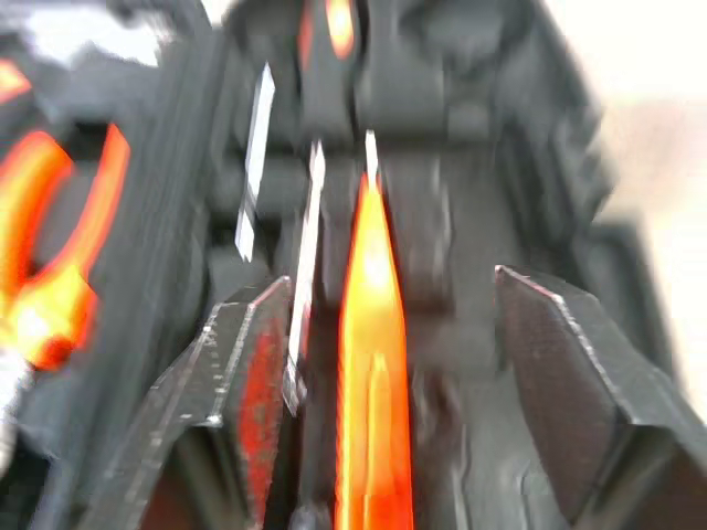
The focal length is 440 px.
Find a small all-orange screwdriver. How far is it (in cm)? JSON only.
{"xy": [373, 472], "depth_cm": 9.8}
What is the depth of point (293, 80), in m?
0.181
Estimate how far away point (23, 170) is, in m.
0.155
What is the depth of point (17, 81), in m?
0.180
